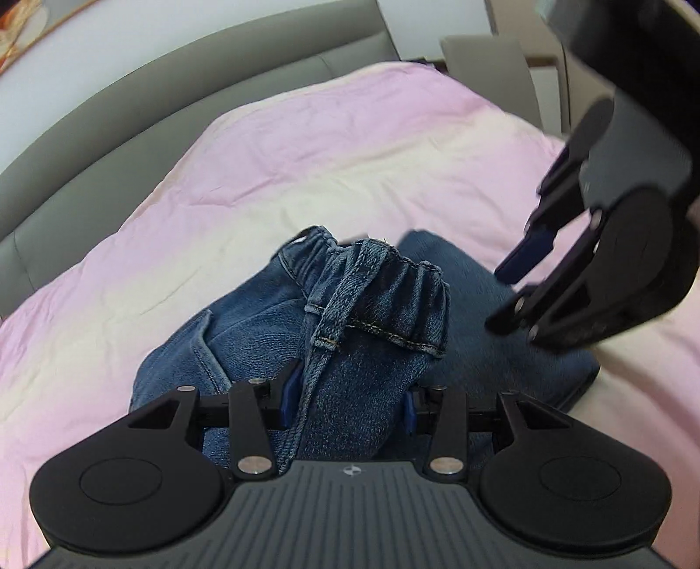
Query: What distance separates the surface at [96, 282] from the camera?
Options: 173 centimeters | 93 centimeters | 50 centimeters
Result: 50 centimeters
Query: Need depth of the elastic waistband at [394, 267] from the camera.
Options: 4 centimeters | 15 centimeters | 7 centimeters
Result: 15 centimeters
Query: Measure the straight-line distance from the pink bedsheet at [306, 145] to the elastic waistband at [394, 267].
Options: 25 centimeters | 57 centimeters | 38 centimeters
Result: 57 centimeters
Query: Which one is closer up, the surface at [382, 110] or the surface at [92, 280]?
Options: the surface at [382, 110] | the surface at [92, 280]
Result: the surface at [92, 280]
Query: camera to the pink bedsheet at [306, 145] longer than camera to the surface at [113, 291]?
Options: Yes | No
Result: Yes
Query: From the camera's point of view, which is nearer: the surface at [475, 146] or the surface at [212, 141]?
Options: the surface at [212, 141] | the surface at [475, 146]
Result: the surface at [475, 146]
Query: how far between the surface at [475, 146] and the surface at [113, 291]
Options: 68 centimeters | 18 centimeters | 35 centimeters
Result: 68 centimeters
